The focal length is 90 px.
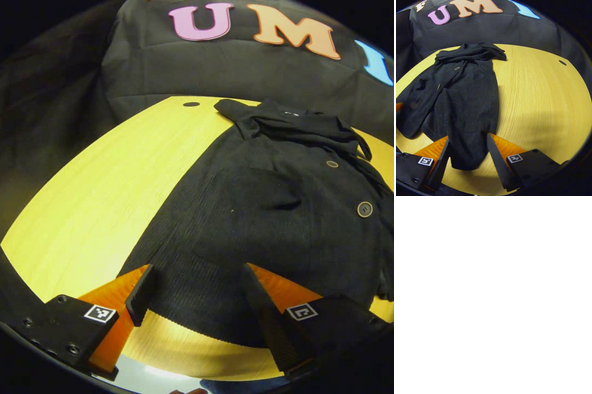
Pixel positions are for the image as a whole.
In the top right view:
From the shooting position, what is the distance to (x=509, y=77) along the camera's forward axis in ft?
0.930

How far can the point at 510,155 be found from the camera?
80 millimetres

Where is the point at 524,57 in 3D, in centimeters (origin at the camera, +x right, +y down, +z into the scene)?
(17.6, -23.2, 40.2)

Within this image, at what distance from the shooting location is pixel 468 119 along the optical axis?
16.2cm

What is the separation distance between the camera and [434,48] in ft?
2.228

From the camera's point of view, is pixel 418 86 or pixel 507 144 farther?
pixel 418 86

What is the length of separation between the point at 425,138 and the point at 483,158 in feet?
0.461

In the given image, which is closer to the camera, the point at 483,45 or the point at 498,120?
the point at 498,120

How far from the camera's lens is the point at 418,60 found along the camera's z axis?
0.732 metres

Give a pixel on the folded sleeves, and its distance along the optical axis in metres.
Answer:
(462, 114), 0.166 metres

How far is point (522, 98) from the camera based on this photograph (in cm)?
23.1

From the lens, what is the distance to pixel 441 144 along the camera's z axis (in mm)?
92

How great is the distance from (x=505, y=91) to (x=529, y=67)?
19.0 cm

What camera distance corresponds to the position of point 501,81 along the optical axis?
270 millimetres

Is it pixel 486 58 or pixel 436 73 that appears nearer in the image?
pixel 436 73

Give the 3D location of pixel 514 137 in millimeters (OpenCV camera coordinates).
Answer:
(48, 85, 163)

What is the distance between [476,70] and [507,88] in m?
0.123

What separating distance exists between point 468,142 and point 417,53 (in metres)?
1.241
